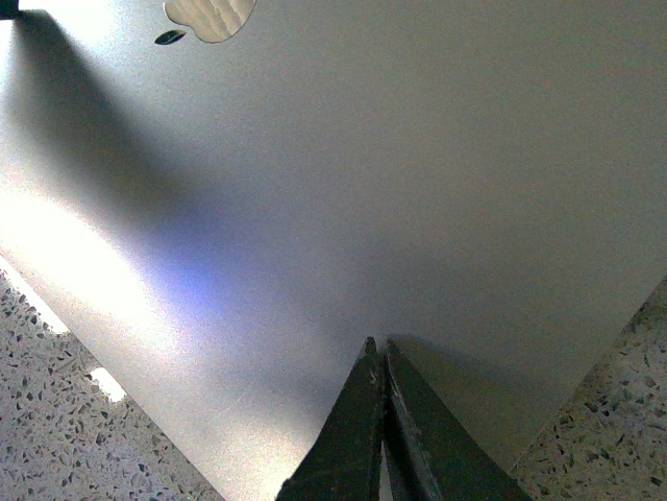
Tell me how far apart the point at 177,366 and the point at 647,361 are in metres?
0.126

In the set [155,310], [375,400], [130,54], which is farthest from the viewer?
[130,54]

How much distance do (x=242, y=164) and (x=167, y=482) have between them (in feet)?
0.316

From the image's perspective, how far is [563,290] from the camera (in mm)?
100

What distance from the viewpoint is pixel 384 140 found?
0.118 metres

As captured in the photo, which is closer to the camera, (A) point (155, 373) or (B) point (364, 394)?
(B) point (364, 394)

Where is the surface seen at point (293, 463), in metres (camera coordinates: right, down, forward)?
(-0.010, 0.052, 0.103)

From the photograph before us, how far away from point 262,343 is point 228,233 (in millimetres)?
34

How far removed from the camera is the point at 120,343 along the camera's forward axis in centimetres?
12.5

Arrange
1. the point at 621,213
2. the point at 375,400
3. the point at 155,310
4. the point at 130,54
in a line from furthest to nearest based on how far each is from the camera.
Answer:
the point at 130,54 → the point at 155,310 → the point at 621,213 → the point at 375,400

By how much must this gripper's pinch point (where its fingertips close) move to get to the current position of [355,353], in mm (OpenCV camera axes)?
(-2, 2, 6)

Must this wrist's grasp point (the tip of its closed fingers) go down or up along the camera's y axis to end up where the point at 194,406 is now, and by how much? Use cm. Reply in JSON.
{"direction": "down", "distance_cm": 1.9}

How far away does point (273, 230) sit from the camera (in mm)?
119

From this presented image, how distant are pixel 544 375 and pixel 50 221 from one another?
0.522ft

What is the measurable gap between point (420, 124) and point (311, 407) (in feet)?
0.270

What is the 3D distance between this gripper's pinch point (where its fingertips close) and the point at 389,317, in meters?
0.011

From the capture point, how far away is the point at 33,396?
13.6 centimetres

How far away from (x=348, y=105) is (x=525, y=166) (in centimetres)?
5.3

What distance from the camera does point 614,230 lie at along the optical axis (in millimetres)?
100

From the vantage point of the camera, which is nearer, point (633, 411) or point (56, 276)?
point (633, 411)

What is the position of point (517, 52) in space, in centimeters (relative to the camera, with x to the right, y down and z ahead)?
(5.2, -5.7, 11.6)

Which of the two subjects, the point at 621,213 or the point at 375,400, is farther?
the point at 621,213

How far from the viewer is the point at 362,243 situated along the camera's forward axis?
0.369 ft

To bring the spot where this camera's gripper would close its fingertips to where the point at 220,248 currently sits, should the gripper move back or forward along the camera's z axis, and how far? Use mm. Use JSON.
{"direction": "forward", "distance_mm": 21}

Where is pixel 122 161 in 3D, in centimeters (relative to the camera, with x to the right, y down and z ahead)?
(-7.1, -3.2, 13.9)

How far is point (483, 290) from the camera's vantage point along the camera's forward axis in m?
0.103

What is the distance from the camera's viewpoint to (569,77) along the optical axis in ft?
0.364
